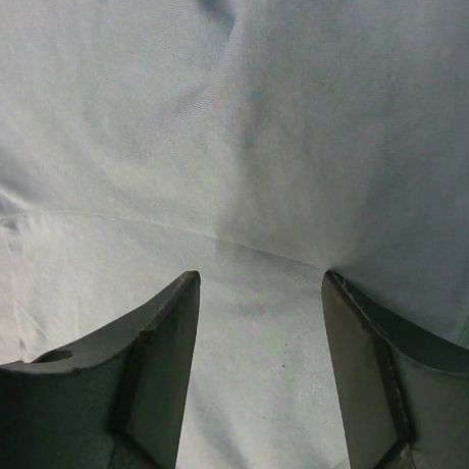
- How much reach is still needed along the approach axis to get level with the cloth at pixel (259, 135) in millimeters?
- approx. 38 mm
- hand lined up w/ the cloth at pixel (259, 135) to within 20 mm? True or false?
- false
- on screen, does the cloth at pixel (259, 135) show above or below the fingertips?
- above
